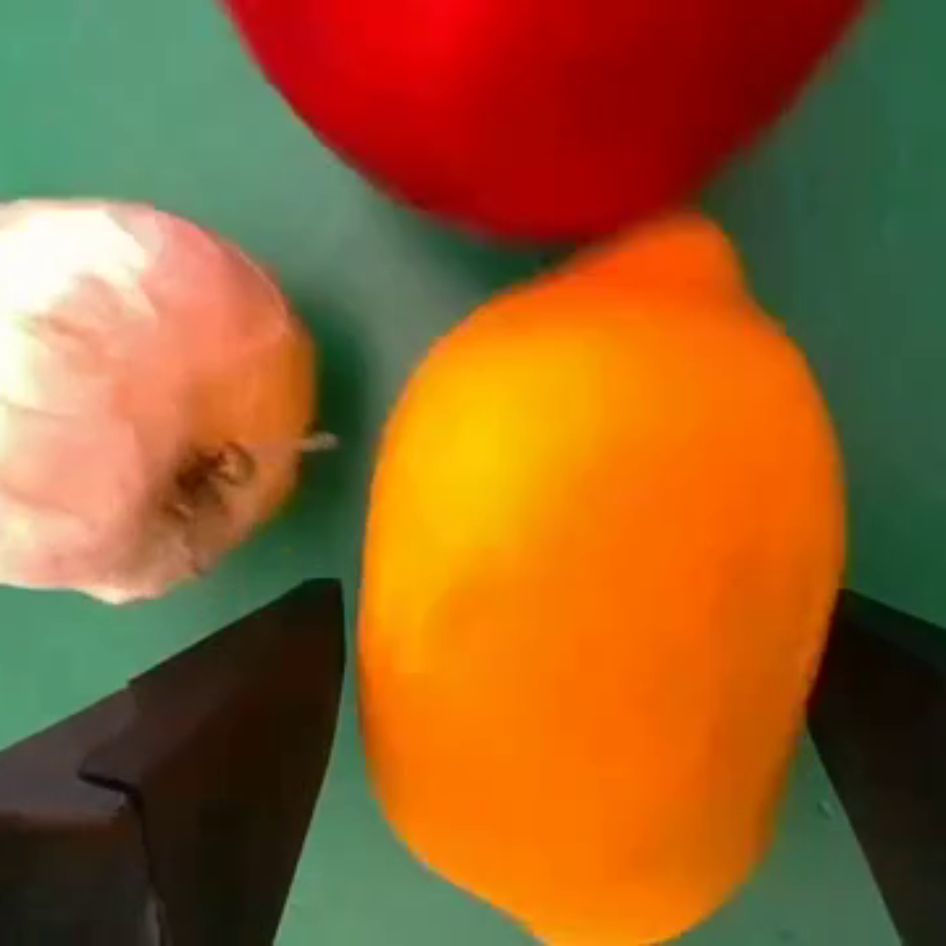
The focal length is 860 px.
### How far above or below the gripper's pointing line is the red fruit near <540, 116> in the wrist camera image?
60 mm up

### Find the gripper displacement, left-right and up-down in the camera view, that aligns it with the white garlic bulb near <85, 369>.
51 mm left, 37 mm up

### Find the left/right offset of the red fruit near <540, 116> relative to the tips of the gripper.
6 mm left

